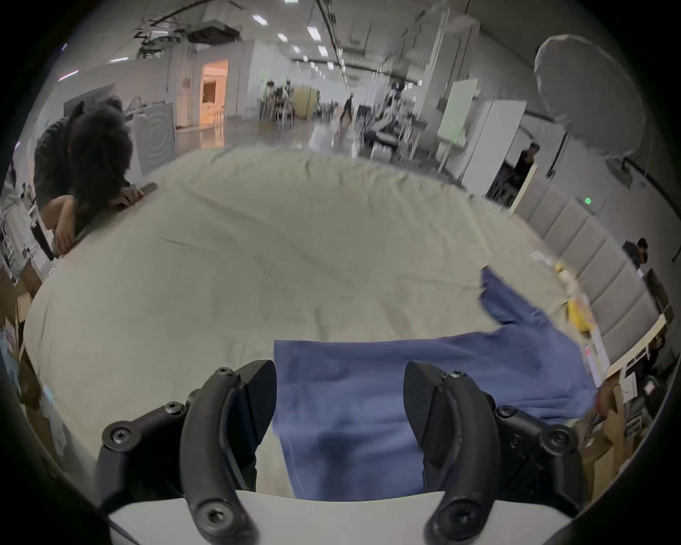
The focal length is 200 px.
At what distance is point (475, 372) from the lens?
175 millimetres

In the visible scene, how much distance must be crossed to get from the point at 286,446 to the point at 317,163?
778 millimetres

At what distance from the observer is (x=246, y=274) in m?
0.269

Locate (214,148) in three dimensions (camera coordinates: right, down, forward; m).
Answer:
(-0.607, -0.604, 0.728)

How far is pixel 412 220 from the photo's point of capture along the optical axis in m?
0.482

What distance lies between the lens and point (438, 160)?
3782mm

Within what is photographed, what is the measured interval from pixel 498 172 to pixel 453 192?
7.182 feet

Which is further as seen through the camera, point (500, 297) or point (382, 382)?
point (500, 297)

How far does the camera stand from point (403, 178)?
74.3cm

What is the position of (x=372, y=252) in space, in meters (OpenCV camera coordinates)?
(0.056, -0.037, 0.356)

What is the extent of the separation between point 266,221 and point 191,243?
147mm

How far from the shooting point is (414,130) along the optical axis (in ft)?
10.921

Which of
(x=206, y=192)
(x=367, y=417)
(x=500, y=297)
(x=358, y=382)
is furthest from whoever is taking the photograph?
(x=206, y=192)

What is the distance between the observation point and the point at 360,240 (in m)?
0.374

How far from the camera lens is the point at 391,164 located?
282.4 centimetres

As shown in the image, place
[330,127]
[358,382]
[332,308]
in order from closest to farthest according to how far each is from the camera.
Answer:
[358,382] < [332,308] < [330,127]

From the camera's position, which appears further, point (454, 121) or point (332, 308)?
point (454, 121)

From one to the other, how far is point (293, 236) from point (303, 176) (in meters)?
0.308

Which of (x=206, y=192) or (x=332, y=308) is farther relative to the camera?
(x=206, y=192)

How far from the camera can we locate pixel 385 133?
326.5 centimetres

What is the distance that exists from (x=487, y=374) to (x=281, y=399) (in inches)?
8.90

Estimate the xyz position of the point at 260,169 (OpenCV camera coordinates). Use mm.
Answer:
(-256, -331, 556)

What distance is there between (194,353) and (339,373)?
0.539 ft
